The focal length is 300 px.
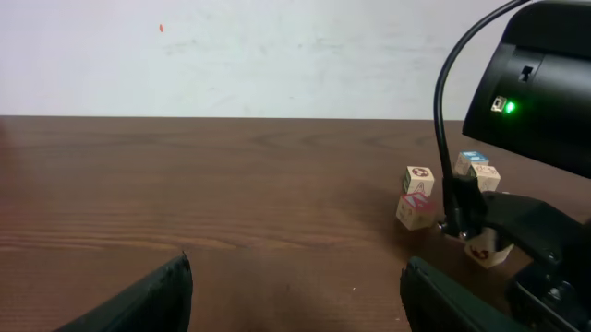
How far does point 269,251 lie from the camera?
0.311 meters

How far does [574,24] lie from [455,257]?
254mm

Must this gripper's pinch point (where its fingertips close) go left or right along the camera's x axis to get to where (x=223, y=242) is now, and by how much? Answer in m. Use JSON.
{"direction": "left", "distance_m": 0.079}

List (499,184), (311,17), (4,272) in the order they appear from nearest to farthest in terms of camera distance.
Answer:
(4,272) → (499,184) → (311,17)

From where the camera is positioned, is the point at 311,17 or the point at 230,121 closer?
the point at 311,17

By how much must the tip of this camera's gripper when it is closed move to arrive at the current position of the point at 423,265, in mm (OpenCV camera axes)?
(37, -5, -9)

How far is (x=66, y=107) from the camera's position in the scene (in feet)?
1.874

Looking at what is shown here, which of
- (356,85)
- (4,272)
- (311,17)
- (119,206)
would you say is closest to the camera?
(4,272)

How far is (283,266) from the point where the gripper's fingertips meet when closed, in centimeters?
21.1

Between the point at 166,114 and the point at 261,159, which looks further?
the point at 166,114

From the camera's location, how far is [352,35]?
1.712 feet

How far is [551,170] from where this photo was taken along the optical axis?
0.465 m

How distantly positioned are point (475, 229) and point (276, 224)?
0.677 ft

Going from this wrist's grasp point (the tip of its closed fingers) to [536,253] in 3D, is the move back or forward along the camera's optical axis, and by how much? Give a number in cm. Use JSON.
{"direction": "forward", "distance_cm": 6.7}

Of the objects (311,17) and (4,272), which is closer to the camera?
(4,272)

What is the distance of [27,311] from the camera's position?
247 millimetres

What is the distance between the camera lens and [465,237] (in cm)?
19.8

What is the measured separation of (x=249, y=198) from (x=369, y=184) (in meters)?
0.165

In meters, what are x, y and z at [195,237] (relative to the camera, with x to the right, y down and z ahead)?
(-0.110, 0.076, 0.323)

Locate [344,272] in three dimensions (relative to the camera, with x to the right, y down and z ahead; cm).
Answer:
(4.6, 10.3, 29.2)

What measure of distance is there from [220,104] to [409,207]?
0.403 meters

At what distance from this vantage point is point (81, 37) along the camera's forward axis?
1.669ft

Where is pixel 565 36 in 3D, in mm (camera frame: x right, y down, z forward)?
(105, -51, 116)

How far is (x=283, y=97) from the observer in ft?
1.888

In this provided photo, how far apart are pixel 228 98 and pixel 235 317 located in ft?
1.383

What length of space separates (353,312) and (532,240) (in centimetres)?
14.8

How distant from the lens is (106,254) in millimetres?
298
